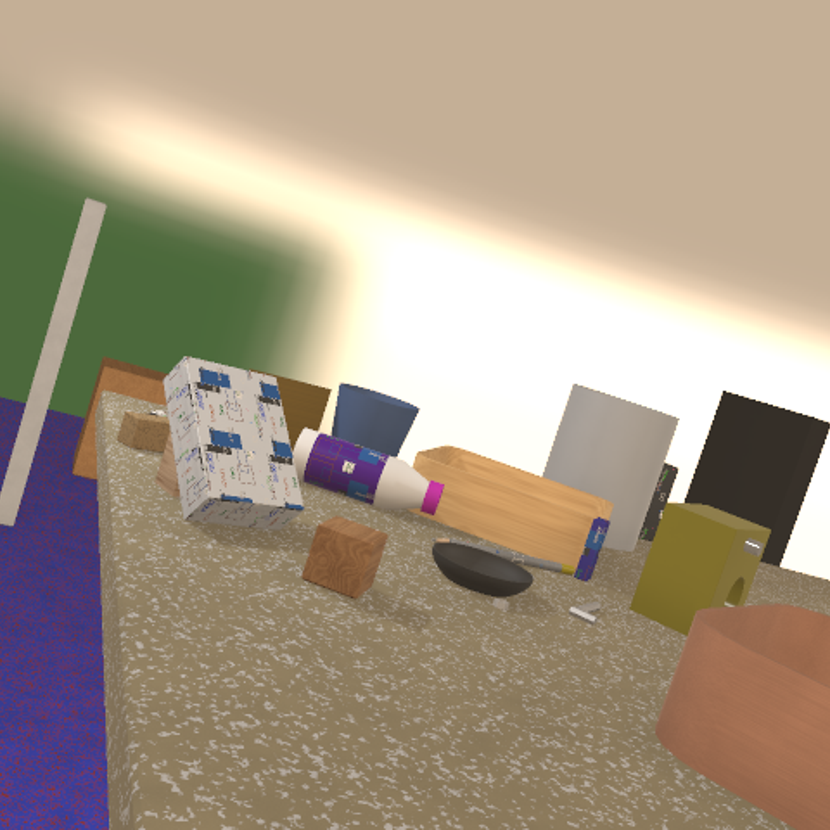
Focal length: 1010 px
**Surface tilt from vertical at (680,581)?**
0°

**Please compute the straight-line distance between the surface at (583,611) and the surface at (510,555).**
12.5cm

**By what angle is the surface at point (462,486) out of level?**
90°

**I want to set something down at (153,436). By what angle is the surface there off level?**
90°

